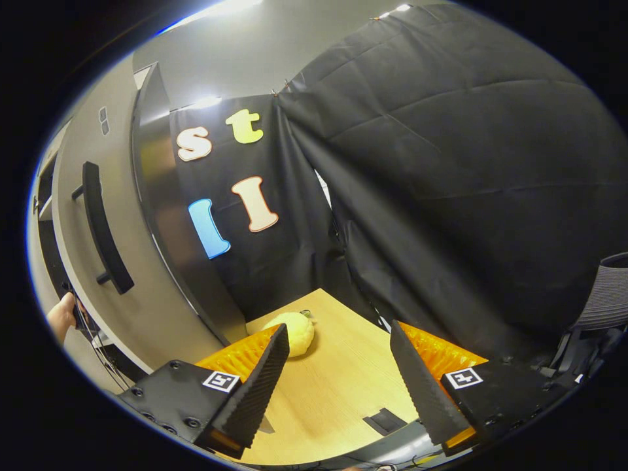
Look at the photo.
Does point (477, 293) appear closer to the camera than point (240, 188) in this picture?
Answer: yes
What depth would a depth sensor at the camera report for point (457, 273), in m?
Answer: 0.576
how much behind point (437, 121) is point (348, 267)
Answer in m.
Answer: 0.607
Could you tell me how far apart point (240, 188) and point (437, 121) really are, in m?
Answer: 0.950
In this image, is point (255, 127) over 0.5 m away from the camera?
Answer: yes
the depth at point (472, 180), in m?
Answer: 0.433
